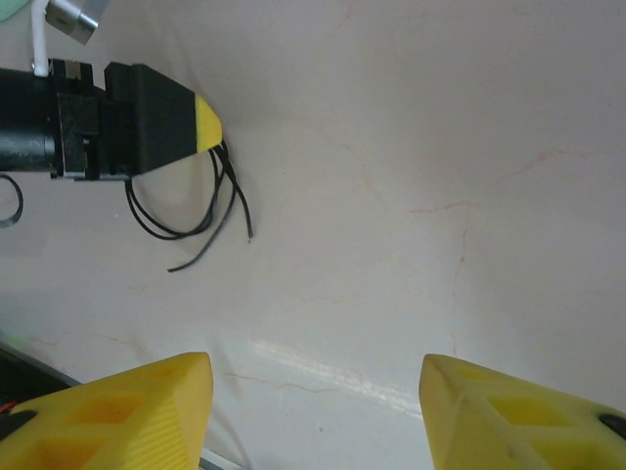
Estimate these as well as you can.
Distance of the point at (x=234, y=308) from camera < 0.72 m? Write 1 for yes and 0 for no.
1
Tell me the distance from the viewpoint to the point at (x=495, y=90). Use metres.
The camera is 0.236 m from the point at (x=495, y=90).
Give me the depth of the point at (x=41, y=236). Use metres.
0.394 m.
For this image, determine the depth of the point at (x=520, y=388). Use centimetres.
It's roughly 7.3 cm from the lens.
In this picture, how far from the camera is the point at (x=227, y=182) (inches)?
Depth: 12.1 in.
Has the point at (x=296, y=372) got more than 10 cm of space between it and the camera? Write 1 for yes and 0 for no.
1
